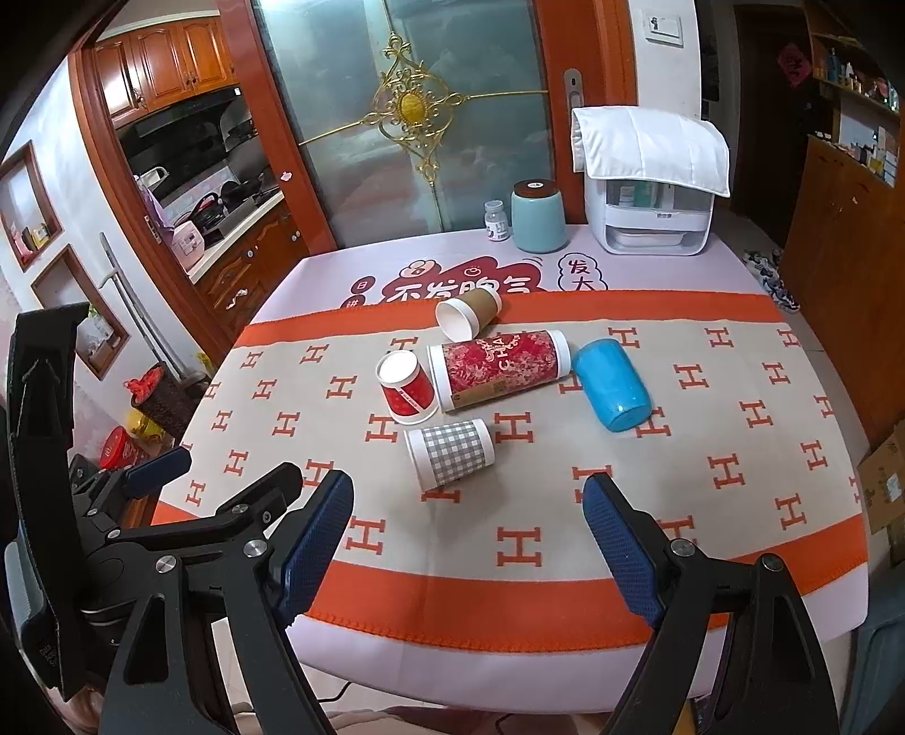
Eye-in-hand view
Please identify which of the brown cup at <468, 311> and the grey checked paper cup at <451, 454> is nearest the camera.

Looks like the grey checked paper cup.

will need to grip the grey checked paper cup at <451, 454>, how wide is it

I'd say 6.0 centimetres.

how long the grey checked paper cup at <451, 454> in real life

I make the grey checked paper cup at <451, 454> about 8.5 centimetres.

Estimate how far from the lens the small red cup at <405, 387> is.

Estimated at 40.3 centimetres.

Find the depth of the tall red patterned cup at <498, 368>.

It's roughly 39.8 centimetres from the lens.

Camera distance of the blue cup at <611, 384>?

Roughly 36.9 centimetres from the viewpoint.

